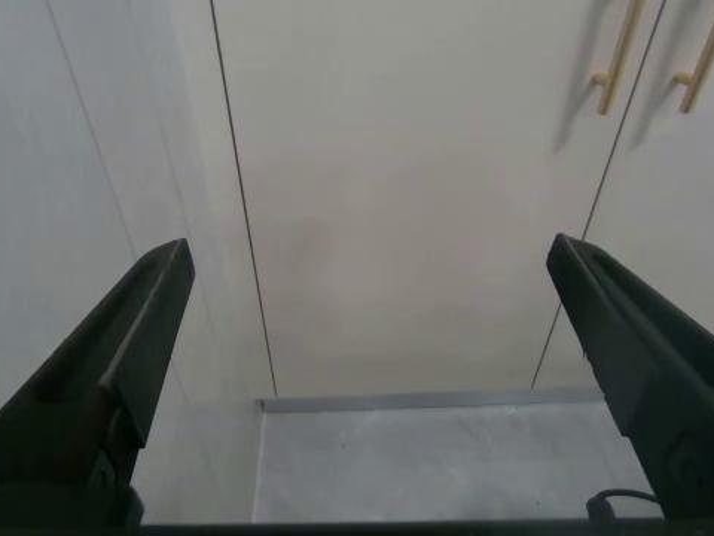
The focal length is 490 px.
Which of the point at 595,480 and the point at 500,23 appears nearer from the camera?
the point at 500,23

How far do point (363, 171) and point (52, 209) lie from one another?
32.4 cm

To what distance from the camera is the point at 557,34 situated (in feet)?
1.40

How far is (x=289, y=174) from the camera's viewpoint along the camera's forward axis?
483 mm

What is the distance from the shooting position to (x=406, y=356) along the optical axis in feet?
2.17

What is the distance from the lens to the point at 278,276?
1.835 ft

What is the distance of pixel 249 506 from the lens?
633 millimetres

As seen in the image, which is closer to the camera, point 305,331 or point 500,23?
point 500,23

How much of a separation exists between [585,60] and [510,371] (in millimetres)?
423

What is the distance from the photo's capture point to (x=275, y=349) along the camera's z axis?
2.078ft

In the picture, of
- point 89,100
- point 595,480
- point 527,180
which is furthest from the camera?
point 595,480

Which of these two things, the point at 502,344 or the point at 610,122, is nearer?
the point at 610,122

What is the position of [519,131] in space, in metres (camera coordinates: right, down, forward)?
(0.157, -0.132, 0.479)

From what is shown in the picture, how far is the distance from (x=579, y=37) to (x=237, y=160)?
1.073 ft

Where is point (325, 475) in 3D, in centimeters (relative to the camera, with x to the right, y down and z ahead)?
(-4.9, 30.7, 71.2)

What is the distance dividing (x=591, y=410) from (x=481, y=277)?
382 mm

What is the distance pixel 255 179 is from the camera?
483mm

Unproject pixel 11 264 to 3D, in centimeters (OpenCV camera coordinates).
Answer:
(-13.2, -0.1, 17.8)

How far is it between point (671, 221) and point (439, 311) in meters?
0.28

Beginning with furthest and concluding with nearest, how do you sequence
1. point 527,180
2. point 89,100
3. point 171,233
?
point 527,180 > point 171,233 > point 89,100

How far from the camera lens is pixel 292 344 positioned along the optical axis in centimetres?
63.0

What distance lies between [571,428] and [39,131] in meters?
0.81

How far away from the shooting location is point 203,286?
44.6 cm
